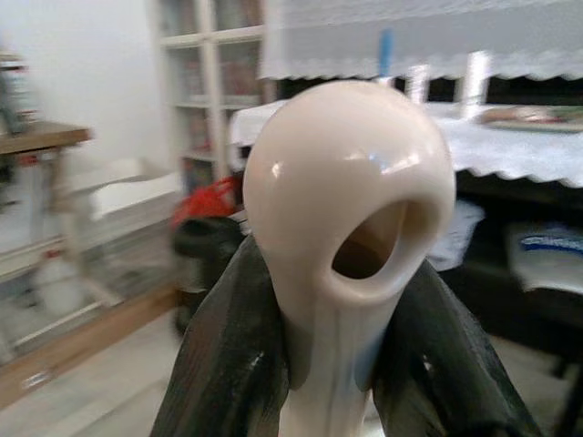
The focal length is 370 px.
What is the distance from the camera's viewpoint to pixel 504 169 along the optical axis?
786 mm

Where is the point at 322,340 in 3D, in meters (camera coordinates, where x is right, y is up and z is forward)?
(0.005, -0.021, 0.063)

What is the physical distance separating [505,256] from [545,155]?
0.236m

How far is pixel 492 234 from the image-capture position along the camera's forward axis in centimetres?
90.2

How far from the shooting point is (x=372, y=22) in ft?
3.482

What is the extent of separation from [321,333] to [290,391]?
23 mm

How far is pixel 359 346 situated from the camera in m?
0.064

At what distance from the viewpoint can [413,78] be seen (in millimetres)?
882

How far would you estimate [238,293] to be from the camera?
6.5 cm

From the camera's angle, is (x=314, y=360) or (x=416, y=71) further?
(x=416, y=71)

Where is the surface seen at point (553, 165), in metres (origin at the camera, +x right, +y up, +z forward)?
(0.514, 0.105, 0.739)

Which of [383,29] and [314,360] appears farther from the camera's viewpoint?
[383,29]

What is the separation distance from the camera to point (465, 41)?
96.5 cm

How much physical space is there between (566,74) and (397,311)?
1.101 m

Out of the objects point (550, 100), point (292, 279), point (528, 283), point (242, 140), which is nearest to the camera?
point (292, 279)

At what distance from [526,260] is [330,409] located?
861 mm

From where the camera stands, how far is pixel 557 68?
0.896 metres
